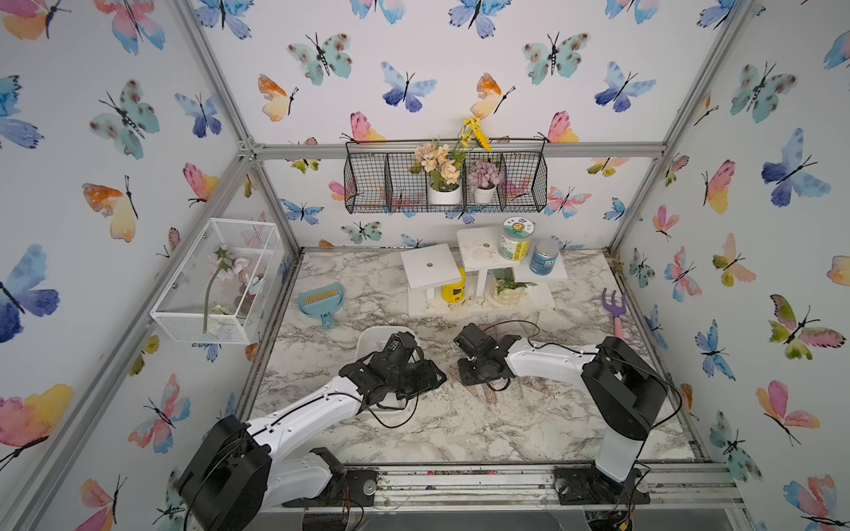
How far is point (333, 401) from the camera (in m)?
0.54
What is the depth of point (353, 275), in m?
1.16
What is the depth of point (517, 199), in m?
1.14
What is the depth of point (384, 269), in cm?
118.3
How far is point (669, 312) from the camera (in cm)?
103.4
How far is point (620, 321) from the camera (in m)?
1.03
